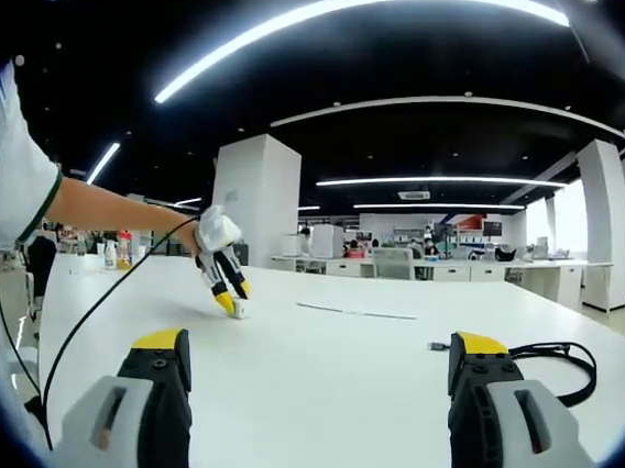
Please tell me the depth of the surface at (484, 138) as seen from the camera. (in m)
2.84 m.

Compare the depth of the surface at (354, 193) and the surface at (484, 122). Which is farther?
The surface at (354, 193).

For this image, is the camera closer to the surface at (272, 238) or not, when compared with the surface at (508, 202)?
Yes.

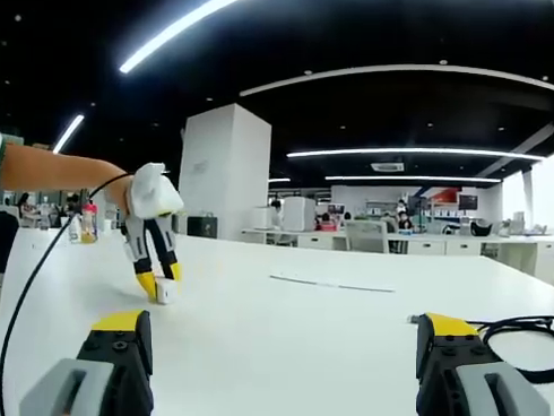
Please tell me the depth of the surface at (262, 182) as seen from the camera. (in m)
3.94 m.

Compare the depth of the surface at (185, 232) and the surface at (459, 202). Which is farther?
The surface at (459, 202).

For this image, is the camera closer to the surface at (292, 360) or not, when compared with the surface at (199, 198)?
Yes.

